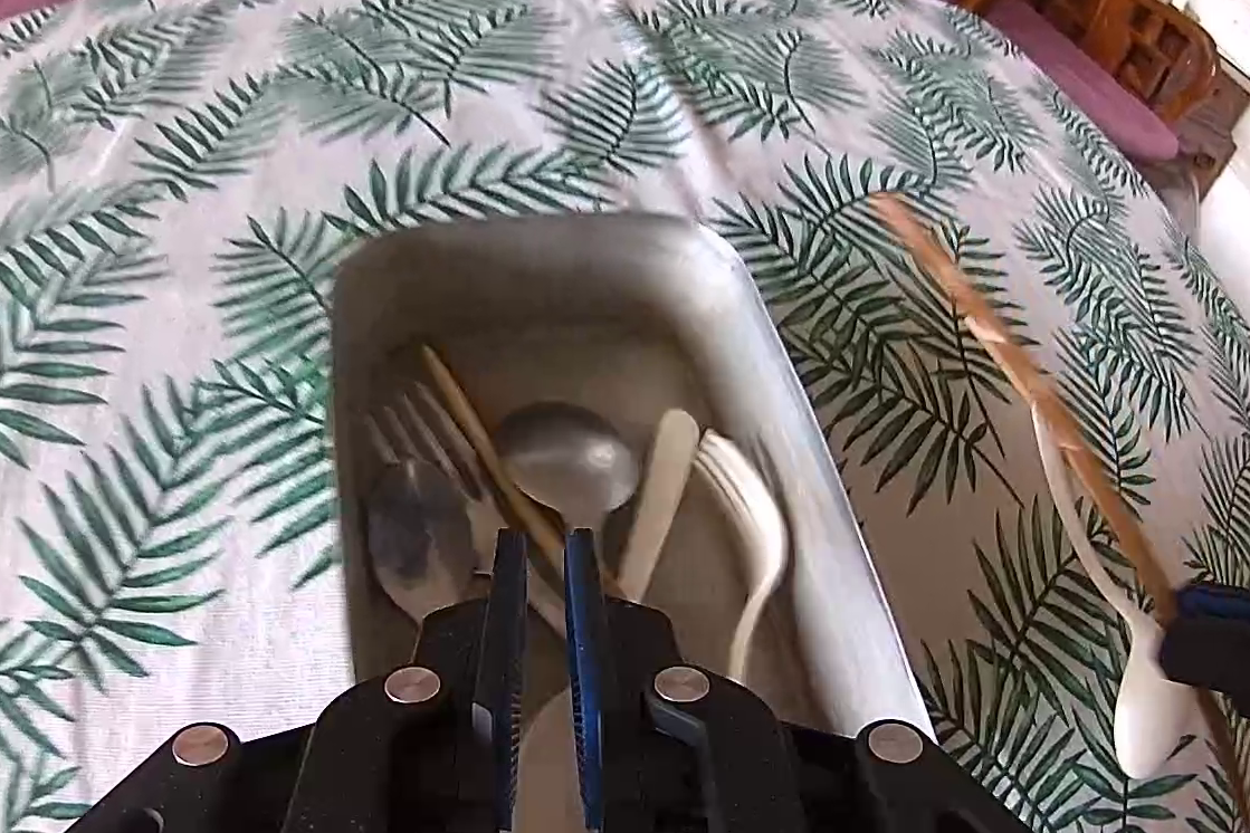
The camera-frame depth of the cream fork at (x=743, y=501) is 0.20 m.
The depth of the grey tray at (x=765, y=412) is 0.20 m.
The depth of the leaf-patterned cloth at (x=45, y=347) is 0.22 m.
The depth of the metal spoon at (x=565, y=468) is 0.21 m.
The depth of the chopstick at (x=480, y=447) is 0.21 m.
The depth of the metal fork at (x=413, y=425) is 0.21 m.
